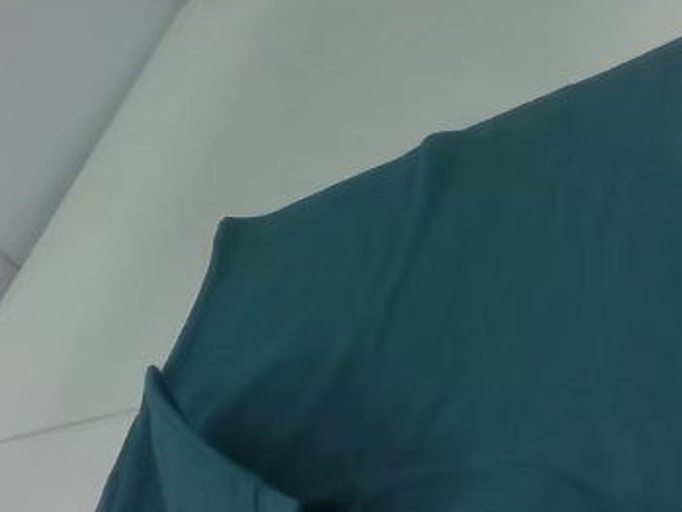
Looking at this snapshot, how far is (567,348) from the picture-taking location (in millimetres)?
488

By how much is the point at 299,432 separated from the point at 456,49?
28.6cm

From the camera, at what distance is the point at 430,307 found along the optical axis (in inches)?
22.55

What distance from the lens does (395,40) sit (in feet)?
2.688

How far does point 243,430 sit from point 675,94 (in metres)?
0.270

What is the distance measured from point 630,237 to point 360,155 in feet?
0.852

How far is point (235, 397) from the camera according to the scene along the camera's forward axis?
0.642 meters

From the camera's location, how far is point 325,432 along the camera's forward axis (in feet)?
1.848

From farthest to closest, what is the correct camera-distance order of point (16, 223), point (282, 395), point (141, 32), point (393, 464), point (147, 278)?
point (141, 32) → point (16, 223) → point (147, 278) → point (282, 395) → point (393, 464)

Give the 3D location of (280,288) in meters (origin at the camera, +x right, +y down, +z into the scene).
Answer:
(-0.035, 0.019, 0.690)

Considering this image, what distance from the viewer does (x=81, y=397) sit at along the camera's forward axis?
782 mm

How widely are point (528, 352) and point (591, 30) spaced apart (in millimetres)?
225

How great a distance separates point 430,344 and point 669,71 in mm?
173

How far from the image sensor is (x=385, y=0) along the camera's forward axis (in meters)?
0.878

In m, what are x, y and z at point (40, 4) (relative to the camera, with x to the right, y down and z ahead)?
(-0.291, -0.243, 1.132)

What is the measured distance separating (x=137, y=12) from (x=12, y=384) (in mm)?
479

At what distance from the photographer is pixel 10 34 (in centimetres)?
110.5

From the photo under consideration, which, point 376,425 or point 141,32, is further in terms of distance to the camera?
point 141,32

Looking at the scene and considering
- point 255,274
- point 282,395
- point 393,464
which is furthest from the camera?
point 255,274

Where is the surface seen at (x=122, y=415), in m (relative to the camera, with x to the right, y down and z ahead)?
(-0.134, 0.098, 0.724)

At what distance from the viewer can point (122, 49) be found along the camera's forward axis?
1.190m

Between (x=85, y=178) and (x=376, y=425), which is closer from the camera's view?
(x=376, y=425)

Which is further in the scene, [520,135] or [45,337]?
[45,337]
